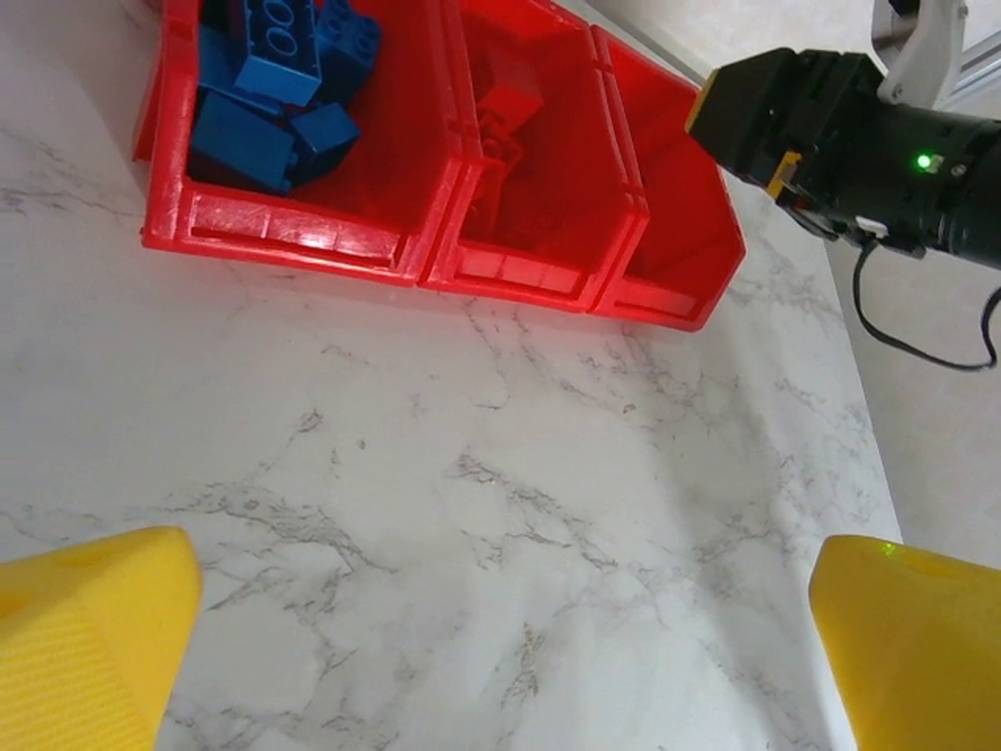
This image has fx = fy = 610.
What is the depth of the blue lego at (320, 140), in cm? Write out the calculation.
Physical size ~ 3.2 cm
Endpoints: (308, 111), (332, 169)
Size in pixels = sqrt((332 - 308)**2 + (169 - 111)**2) = 63 px
Distance = focal length * physical size / size in pixels = 610 * 3.2 / 63 = 31.0 cm
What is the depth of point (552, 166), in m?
0.389
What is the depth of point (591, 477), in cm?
37.7
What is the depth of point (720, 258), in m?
0.433
